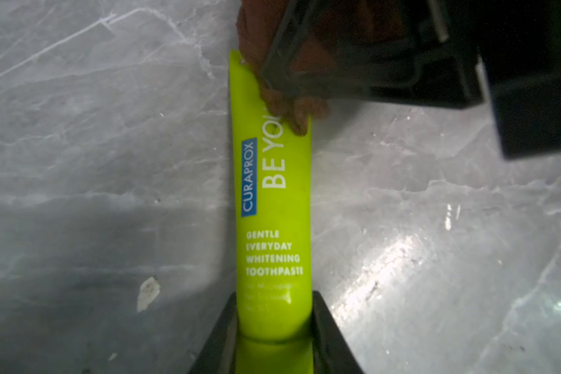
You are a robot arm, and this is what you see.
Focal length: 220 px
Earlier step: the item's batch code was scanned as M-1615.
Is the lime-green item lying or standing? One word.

Lying

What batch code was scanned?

The scanned batch code was M-1615.

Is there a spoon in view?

No, there's no spoon.

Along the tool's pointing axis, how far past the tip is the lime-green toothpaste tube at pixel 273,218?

0.01 meters

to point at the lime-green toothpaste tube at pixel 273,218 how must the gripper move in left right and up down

0.00 meters left and 0.03 meters up

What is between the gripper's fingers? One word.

Tube

